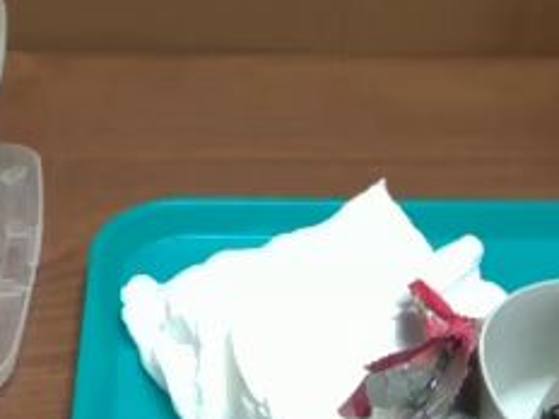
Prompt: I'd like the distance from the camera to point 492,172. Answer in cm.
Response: 49.5

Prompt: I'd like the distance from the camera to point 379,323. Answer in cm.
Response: 35.0

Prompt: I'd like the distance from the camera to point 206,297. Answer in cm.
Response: 33.4

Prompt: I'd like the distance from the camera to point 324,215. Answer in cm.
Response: 40.6

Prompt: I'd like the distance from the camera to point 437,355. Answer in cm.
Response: 32.3

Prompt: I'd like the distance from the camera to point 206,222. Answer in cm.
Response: 39.6

